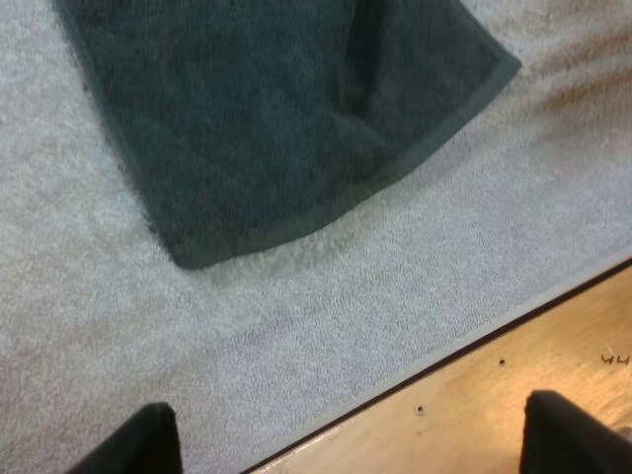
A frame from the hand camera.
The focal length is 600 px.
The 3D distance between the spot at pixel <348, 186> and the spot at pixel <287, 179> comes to 41 mm.
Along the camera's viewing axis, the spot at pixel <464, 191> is 422 mm out.
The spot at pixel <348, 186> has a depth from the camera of 394 mm.
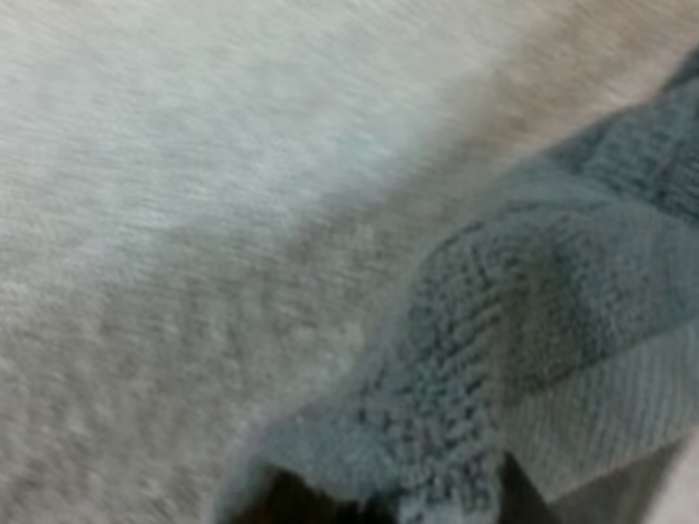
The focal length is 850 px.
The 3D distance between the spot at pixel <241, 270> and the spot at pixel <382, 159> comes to 67 mm.
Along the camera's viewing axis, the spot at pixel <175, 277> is 293 mm out.
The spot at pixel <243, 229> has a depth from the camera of 302 mm.
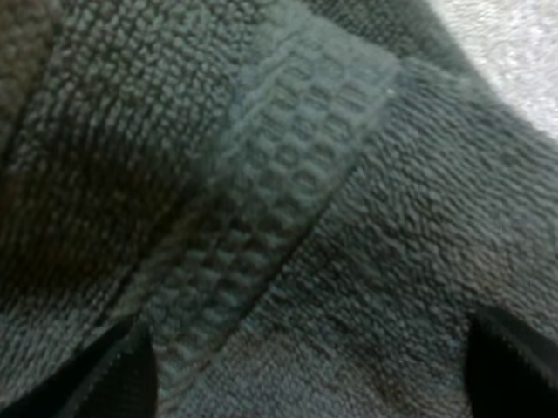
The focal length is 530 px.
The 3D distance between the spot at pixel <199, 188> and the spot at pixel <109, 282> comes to 30 mm.
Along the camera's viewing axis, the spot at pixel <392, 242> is 116 mm out.
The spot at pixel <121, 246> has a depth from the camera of 118 mm.
